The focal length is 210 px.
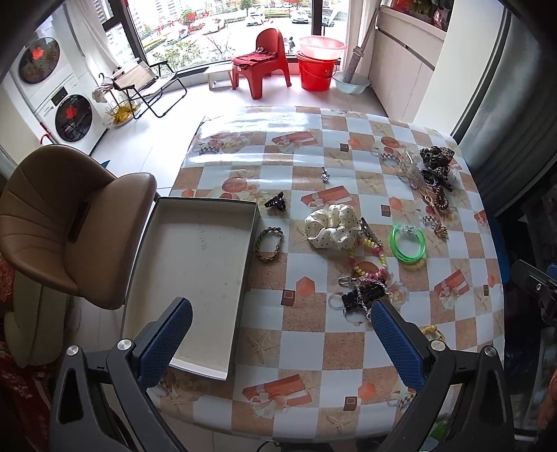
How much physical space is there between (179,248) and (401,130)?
621 millimetres

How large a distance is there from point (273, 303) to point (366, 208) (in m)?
0.246

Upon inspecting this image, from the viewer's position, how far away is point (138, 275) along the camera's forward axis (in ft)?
1.105

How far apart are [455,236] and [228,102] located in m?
1.790

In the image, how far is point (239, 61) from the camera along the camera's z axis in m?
1.236

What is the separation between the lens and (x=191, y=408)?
0.814 ft

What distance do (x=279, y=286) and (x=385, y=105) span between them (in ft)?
5.219

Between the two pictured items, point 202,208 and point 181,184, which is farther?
point 181,184

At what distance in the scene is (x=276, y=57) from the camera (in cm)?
124.3

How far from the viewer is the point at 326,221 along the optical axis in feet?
1.174

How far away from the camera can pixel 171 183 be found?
3.851ft

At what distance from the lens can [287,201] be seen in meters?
0.402

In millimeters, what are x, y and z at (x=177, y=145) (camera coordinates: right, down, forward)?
(-742, -661, 1309)

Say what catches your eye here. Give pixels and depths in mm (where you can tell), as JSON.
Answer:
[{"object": "open grey box", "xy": [195, 278], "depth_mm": 344}, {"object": "leopard scrunchie", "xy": [436, 156], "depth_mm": 390}, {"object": "green bangle", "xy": [408, 242]}, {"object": "bench", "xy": [313, 410], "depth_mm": 248}, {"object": "cream dotted scrunchie", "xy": [332, 226], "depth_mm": 354}, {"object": "braided bracelet", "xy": [268, 243]}]

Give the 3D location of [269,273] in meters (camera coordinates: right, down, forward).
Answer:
(-0.019, 0.058, 0.348)

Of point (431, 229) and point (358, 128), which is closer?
point (431, 229)

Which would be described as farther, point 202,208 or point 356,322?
point 202,208

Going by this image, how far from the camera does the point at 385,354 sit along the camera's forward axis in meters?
0.281
